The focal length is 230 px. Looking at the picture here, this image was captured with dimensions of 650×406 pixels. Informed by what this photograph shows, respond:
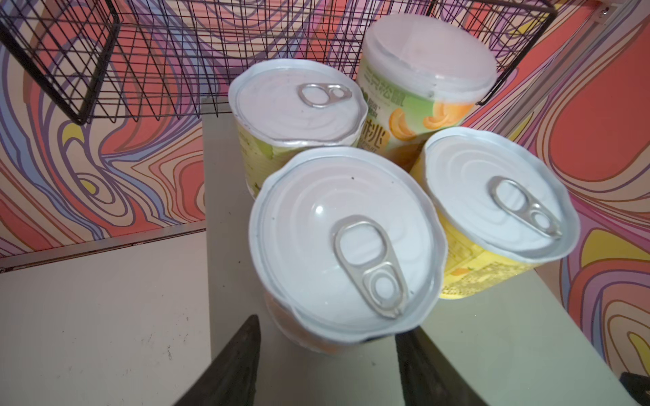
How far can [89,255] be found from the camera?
0.450m

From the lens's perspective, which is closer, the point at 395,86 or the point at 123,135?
the point at 395,86

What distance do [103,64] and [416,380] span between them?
27.5 centimetres

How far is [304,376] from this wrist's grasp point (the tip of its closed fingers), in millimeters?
35

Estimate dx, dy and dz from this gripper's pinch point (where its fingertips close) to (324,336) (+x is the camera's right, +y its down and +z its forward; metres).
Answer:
(0.000, -0.013, -0.027)

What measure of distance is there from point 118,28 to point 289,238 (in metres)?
0.269

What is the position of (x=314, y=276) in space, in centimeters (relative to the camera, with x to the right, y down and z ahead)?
(-0.4, 2.4, 7.5)

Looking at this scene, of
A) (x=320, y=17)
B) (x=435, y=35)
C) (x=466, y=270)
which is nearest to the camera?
(x=466, y=270)

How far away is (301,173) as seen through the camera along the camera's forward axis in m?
0.097

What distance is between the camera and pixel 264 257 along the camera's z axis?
7.5cm

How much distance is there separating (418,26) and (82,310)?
0.617 metres

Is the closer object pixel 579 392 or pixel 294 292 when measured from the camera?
pixel 294 292

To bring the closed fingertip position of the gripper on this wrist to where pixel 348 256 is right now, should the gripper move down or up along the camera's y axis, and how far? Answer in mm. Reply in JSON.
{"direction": "up", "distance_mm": 32}

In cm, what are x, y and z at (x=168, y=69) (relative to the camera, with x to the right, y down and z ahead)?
(-21.2, -16.1, 30.3)

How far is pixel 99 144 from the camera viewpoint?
0.347m

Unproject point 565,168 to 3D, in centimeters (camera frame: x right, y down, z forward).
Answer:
(55.5, -6.6, 53.0)

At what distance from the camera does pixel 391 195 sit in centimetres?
9.8

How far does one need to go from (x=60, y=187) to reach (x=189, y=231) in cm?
20.8

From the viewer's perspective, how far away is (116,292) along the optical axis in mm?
421

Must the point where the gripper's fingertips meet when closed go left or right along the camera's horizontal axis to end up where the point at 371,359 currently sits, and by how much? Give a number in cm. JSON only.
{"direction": "right", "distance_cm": 2.4}

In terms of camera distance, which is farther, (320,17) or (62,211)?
(62,211)

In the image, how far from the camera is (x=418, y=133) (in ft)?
0.424

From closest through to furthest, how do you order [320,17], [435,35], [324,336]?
1. [324,336]
2. [435,35]
3. [320,17]

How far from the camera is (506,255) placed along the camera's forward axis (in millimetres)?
93

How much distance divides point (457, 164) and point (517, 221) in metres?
0.036

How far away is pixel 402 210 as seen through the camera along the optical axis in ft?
0.311

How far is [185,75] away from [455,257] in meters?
0.380
